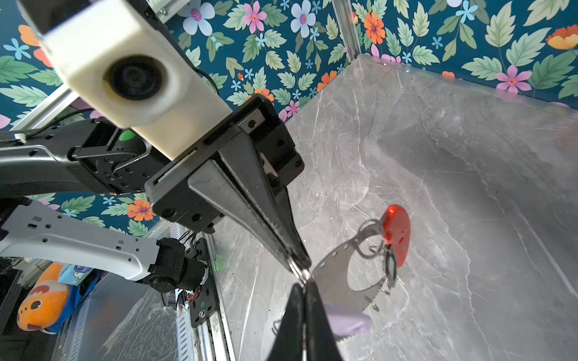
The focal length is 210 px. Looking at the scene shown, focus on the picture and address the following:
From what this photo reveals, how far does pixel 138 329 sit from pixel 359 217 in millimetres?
609

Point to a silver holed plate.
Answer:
(332,268)

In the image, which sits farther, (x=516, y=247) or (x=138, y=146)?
(x=516, y=247)

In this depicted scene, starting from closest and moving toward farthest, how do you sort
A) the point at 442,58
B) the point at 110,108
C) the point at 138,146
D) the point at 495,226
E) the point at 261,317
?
the point at 110,108, the point at 138,146, the point at 495,226, the point at 261,317, the point at 442,58

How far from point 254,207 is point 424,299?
327 mm

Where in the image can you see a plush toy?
(43, 303)

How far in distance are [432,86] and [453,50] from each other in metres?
0.078

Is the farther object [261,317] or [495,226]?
[261,317]

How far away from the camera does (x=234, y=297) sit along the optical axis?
0.470 meters

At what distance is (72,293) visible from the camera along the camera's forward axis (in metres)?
0.729

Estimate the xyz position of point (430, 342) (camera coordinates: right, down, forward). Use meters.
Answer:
(0.195, 0.209, 0.276)

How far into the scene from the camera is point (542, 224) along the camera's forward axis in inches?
10.58

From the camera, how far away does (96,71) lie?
81mm

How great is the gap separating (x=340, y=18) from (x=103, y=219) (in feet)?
3.159

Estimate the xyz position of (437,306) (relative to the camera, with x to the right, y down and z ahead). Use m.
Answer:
(0.216, 0.172, 0.289)

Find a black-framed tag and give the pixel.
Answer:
(391, 262)

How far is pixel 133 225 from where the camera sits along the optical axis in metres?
0.744

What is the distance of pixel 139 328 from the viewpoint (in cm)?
55.6

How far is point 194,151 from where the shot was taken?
0.141m

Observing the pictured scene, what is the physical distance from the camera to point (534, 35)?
0.310 metres
